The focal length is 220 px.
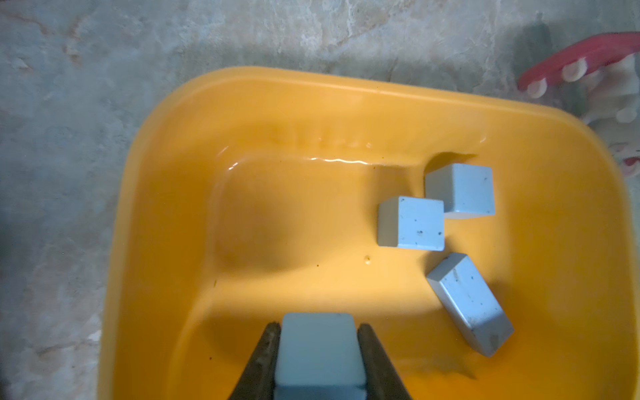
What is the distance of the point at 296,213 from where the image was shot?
0.155 meters

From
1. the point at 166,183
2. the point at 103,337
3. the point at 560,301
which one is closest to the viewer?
the point at 103,337

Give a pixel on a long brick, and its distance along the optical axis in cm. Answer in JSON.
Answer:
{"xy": [471, 304], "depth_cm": 15.0}

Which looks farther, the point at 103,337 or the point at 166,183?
the point at 166,183

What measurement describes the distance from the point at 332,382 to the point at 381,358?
0.017m

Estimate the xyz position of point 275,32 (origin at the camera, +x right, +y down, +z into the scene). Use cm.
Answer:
(-3.2, -12.4, 17.3)

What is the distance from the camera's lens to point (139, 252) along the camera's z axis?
9.6cm

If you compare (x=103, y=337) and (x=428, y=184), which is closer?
(x=103, y=337)

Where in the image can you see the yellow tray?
(167, 207)

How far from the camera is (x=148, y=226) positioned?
101 mm

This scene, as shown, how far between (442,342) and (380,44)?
22.0cm

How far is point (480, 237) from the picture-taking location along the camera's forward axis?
6.78 inches

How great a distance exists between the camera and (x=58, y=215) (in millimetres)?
139

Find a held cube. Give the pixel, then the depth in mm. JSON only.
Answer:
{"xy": [318, 349], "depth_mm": 80}

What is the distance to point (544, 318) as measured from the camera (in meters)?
0.144

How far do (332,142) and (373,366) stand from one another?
113 mm

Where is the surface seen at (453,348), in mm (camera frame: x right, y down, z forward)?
(98, 97, 160)

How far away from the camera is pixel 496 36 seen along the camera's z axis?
0.202 metres

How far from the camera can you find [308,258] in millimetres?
153

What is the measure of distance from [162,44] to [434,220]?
0.217 m
